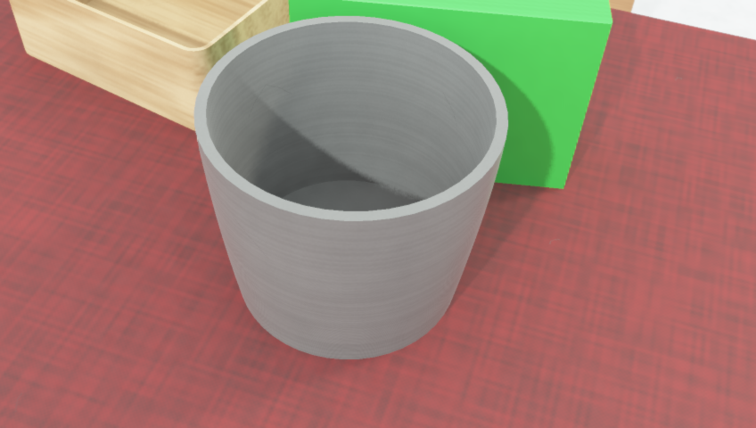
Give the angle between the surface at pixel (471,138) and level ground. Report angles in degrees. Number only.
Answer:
86
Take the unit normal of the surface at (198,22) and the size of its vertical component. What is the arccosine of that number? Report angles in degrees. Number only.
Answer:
0
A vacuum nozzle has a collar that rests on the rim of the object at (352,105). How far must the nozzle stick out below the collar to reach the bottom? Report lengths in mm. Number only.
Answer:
78
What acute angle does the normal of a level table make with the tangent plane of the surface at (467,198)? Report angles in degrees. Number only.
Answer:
2
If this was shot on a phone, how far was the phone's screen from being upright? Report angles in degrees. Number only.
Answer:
47
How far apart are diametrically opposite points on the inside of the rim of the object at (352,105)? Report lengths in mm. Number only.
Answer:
98
